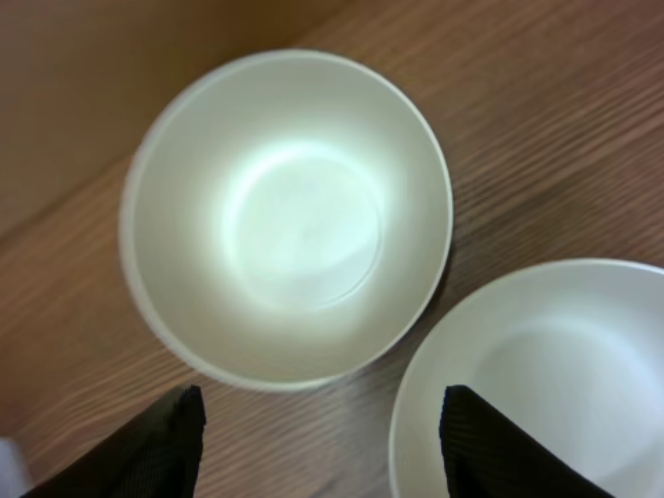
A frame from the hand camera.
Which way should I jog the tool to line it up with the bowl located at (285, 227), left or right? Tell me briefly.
Hmm, left.
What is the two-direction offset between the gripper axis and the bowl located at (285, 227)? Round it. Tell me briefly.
Move 0.02 m left and 0.04 m down.
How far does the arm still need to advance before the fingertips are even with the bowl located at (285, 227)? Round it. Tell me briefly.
The bowl located at (285, 227) is 0.19 m ahead.
